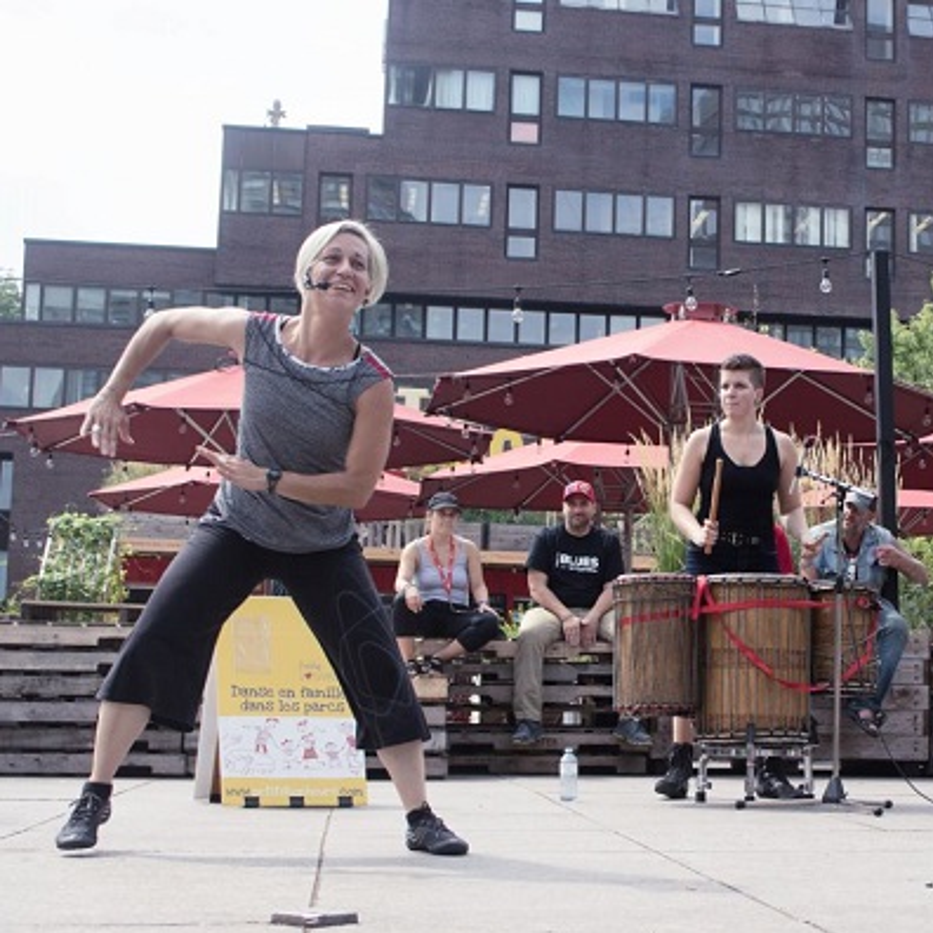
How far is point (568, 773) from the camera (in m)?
9.859
